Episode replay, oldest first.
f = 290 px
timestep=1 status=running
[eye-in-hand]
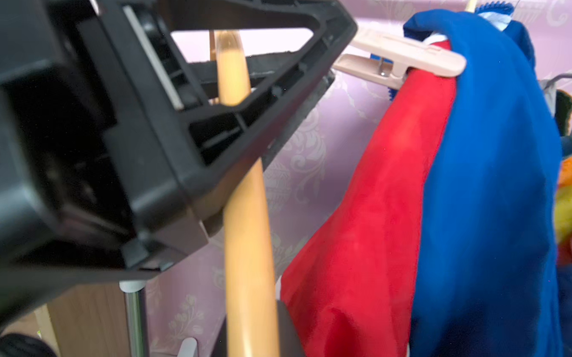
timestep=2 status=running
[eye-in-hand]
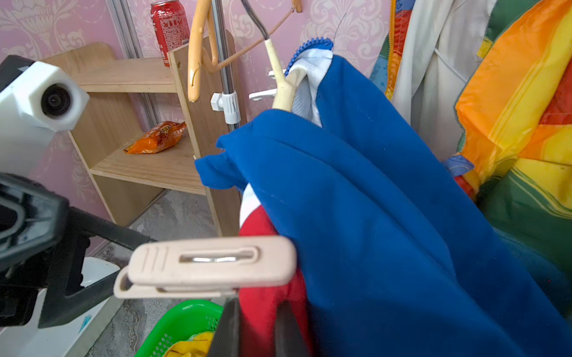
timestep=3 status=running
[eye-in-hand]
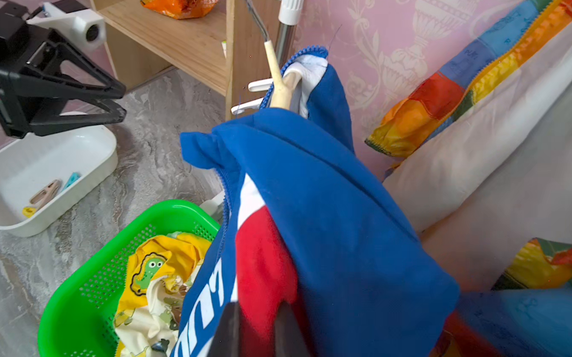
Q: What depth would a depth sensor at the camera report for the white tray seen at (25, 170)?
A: From where the picture was taken, the white tray seen at (25, 170) is about 21.0 inches away.
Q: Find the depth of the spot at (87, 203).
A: The spot at (87, 203) is at a depth of 21.2 inches.
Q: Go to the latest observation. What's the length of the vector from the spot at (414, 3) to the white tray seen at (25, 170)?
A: As the crow flies, the spot at (414, 3) to the white tray seen at (25, 170) is 30.7 inches.
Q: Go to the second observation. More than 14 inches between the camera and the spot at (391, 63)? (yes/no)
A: Yes
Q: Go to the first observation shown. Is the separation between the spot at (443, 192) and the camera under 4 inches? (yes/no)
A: No
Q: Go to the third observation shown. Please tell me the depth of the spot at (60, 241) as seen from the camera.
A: The depth of the spot at (60, 241) is 19.4 inches.
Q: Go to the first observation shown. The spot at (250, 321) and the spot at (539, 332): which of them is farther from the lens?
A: Of the spot at (250, 321) and the spot at (539, 332), the one farther from the camera is the spot at (539, 332).
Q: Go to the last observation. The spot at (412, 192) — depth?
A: The distance between the camera and the spot at (412, 192) comes out to 17.7 inches.
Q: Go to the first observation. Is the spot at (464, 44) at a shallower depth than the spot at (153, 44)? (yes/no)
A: No
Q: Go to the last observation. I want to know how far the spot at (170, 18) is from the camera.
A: Looking through the camera, the spot at (170, 18) is about 22.8 inches away.
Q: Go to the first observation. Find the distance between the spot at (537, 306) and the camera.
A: Seen from the camera, the spot at (537, 306) lies at a depth of 5.7 inches.
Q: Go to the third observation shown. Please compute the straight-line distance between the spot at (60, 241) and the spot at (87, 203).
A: In the real scene, the spot at (60, 241) and the spot at (87, 203) are separated by 3.2 inches, point to point.
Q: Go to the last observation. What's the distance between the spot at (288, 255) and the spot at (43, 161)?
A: The straight-line distance between the spot at (288, 255) and the spot at (43, 161) is 27.4 inches.
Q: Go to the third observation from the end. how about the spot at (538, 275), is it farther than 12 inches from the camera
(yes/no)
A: No
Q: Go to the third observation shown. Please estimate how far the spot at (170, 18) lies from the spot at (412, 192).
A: The segment joining the spot at (170, 18) and the spot at (412, 192) has a length of 22.5 inches.
